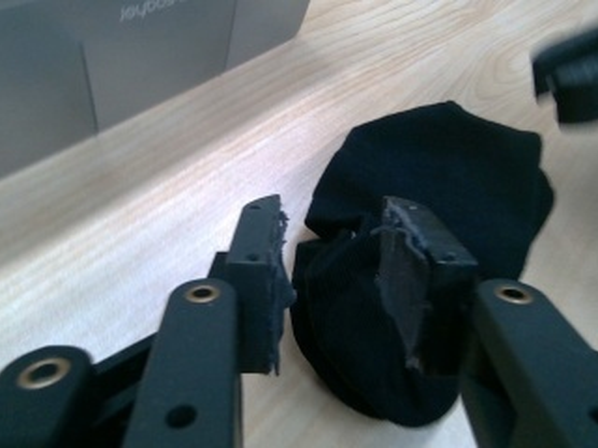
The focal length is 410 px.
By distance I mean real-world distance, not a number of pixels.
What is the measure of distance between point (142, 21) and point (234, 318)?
131 mm

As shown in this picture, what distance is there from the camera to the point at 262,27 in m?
0.210

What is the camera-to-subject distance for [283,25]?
22.3cm

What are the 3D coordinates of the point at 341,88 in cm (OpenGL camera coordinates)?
(2.4, 7.8, -23.3)

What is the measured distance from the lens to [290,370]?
14.4 cm

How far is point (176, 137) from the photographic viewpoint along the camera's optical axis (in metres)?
0.185

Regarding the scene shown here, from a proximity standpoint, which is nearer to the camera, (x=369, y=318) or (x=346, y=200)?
(x=369, y=318)

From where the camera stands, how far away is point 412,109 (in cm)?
24.0

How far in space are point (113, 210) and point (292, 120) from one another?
9.9 centimetres

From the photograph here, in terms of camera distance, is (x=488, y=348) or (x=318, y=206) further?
(x=318, y=206)

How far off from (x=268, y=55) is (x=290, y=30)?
0.020 metres

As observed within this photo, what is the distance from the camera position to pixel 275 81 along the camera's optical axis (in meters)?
0.222

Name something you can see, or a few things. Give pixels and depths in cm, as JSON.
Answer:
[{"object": "black sock", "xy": [445, 178], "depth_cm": 20.6}]

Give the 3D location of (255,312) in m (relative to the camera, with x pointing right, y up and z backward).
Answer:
(-0.008, -0.016, -0.073)

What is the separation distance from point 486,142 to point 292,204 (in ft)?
0.379

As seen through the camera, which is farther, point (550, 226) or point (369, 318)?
point (550, 226)

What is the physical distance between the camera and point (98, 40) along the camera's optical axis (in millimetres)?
138

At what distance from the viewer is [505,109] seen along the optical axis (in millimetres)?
265
